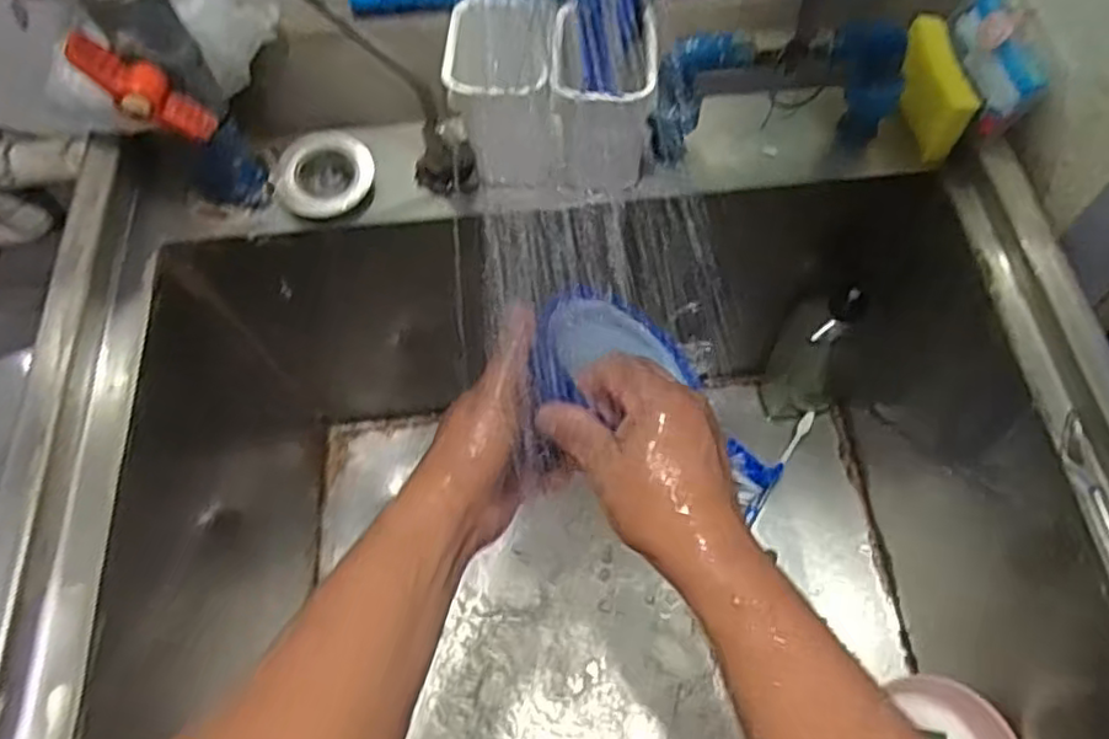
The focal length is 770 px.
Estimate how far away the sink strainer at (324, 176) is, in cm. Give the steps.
Edges: (274, 175), (375, 175)
Actual span ≈ 7.9 cm
Span in pixels = 375 - 274 = 101 px
Distance = focal length · actual span / span in pixels = 770 · 7.9 / 101 = 60.2 cm
